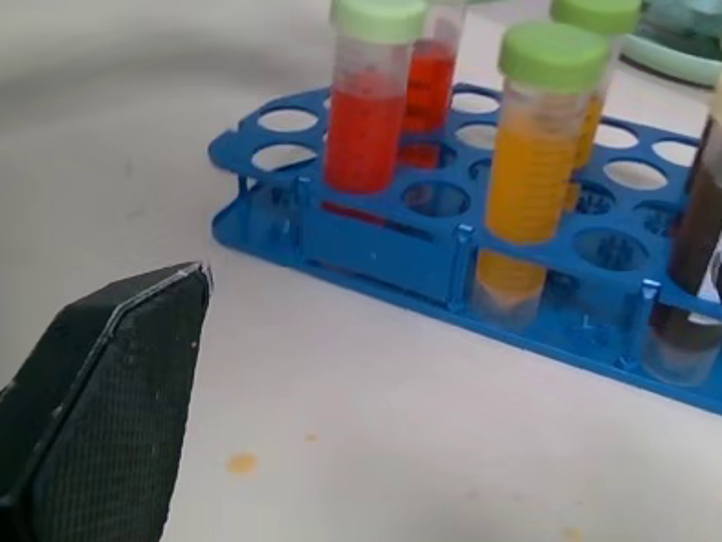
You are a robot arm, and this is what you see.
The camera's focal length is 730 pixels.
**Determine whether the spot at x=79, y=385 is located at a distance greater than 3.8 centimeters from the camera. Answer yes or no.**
yes

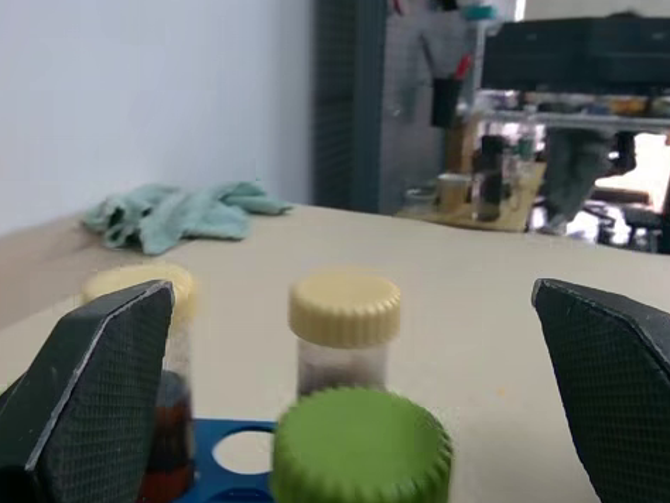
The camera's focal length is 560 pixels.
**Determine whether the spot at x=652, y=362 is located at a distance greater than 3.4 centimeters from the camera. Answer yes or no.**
yes

